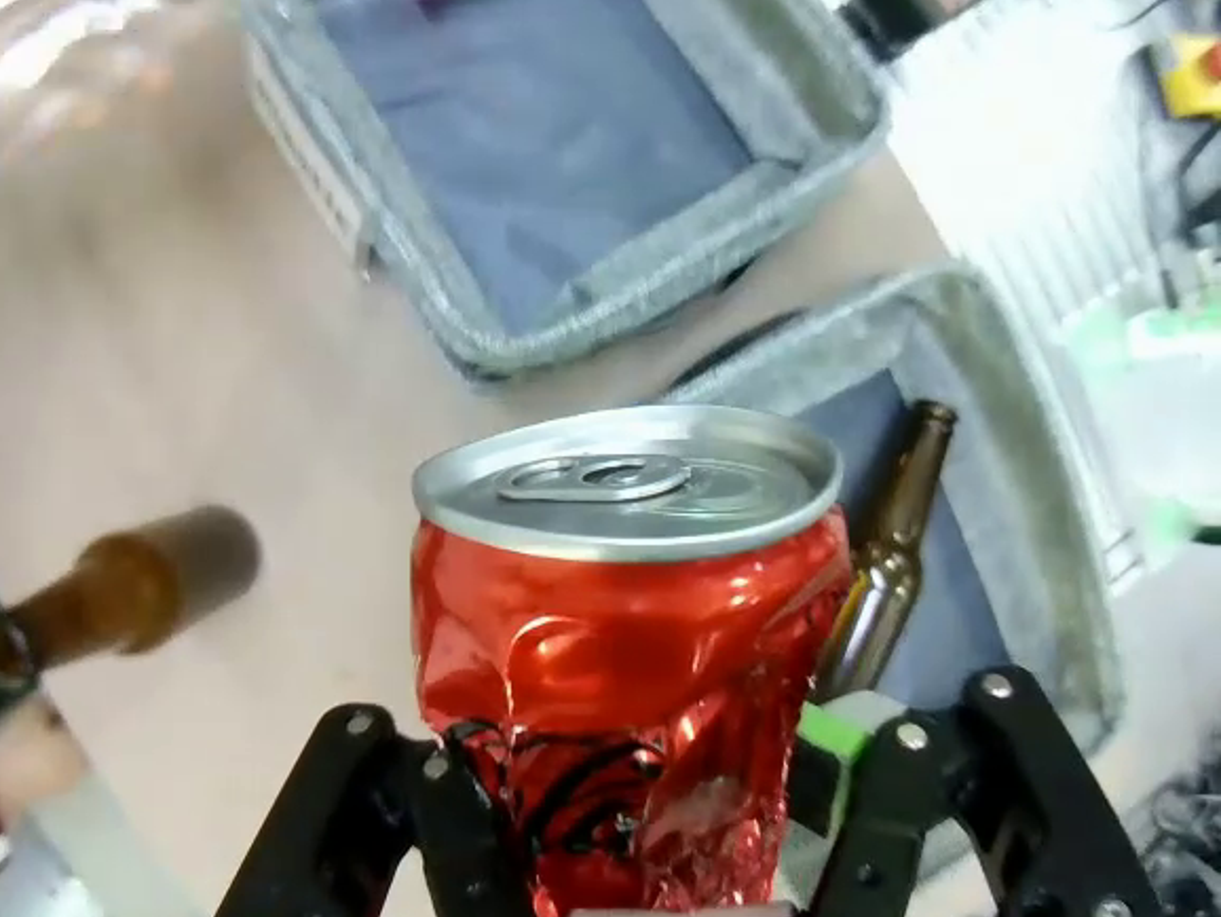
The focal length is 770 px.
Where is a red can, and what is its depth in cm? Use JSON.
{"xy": [632, 573], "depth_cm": 9.6}
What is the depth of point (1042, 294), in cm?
52.6
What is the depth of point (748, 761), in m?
0.103
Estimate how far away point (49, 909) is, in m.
1.294
